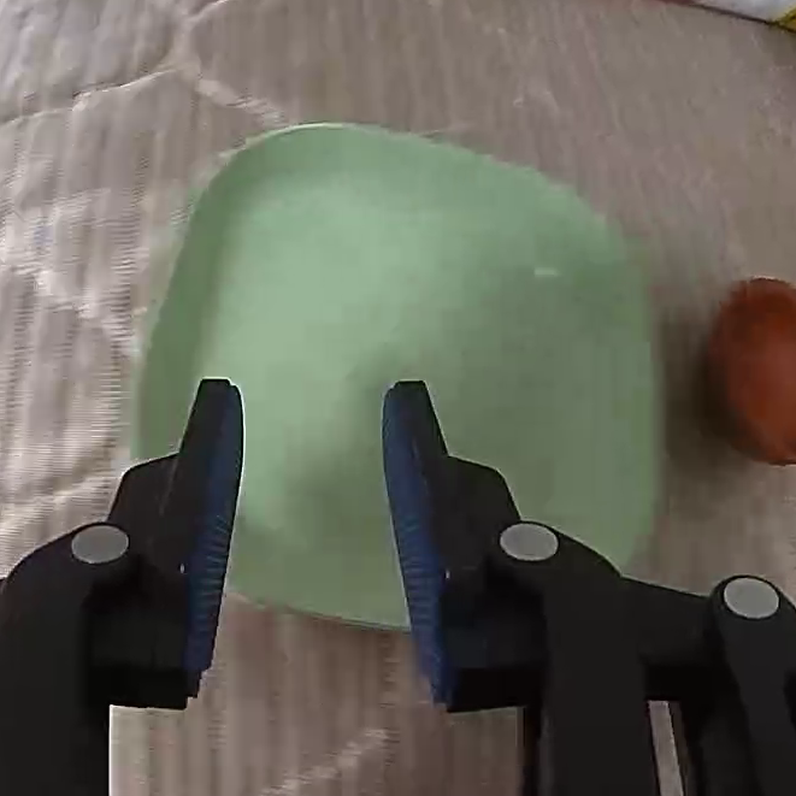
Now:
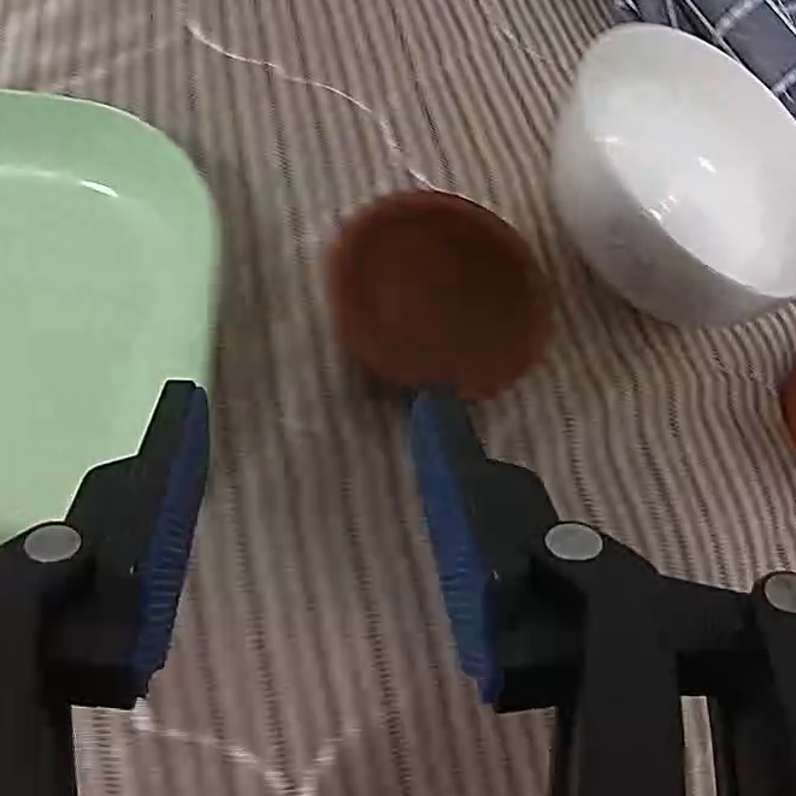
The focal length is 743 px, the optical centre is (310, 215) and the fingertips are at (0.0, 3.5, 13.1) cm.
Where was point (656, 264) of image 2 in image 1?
out of view
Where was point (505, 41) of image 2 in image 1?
[778, 133]
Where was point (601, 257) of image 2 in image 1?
out of view
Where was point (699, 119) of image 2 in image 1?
out of view
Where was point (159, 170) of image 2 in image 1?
[588, 242]
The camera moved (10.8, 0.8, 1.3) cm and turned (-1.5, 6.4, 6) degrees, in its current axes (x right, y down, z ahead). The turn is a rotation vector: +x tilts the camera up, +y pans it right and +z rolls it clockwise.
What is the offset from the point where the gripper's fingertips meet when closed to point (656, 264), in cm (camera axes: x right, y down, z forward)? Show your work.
In image 1: out of view, so can't triangulate
Depth by eye ≈ 21.5 cm
Right of the camera ≈ 10.9 cm
Down from the camera ≈ 1.5 cm
From the fingertips = (right, down, depth) - fingertips = (10.9, 1.5, 21.5) - (0.0, 3.5, 13.1) = (10.9, -2.0, 8.4) cm
Between the fingers? no
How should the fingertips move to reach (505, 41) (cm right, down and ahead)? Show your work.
In image 1: (778, 133)
Lens distortion: too large to triangulate
Depth by eye ≈ 34.1 cm
Right of the camera ≈ 9.4 cm
Down from the camera ≈ -8.4 cm
From the fingertips = (right, down, depth) - fingertips = (9.4, -8.4, 34.1) - (0.0, 3.5, 13.1) = (9.4, -11.9, 21.0) cm
Between the fingers? no
